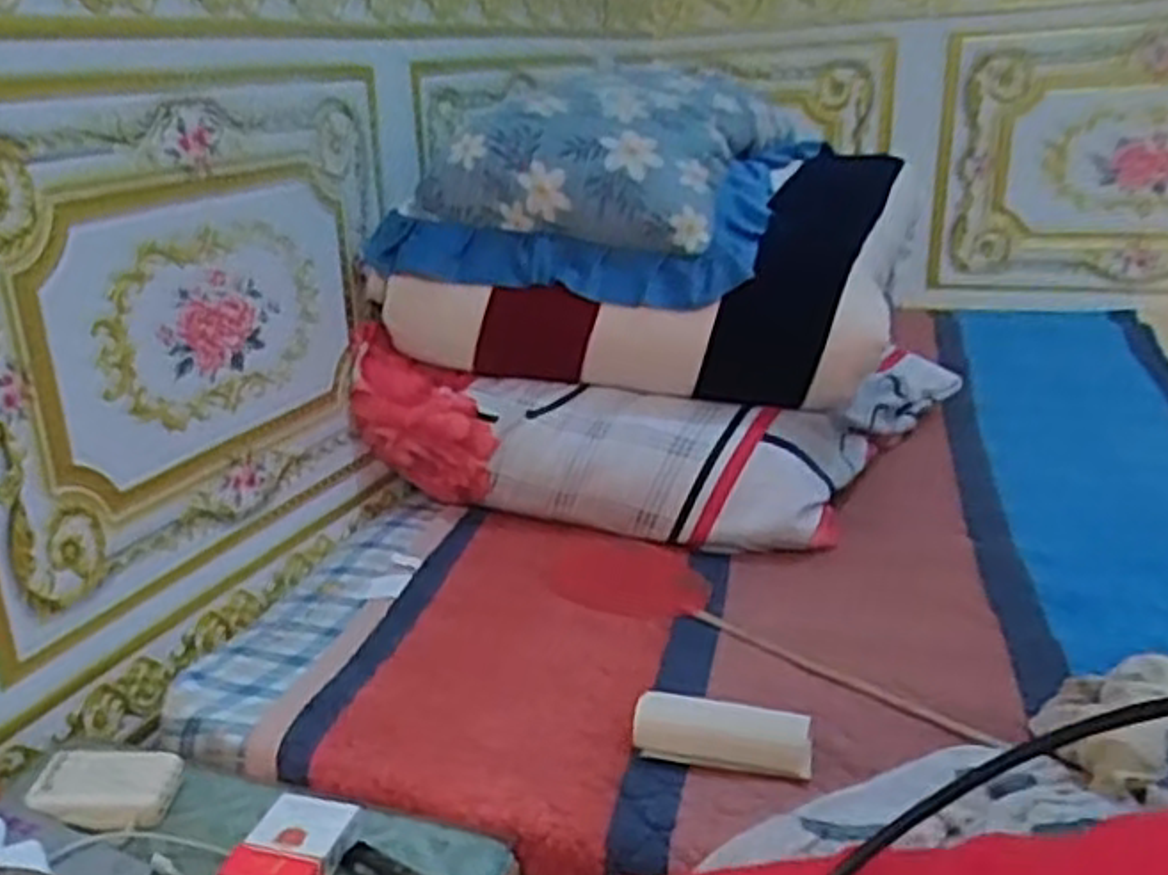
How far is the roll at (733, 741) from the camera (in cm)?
80.7
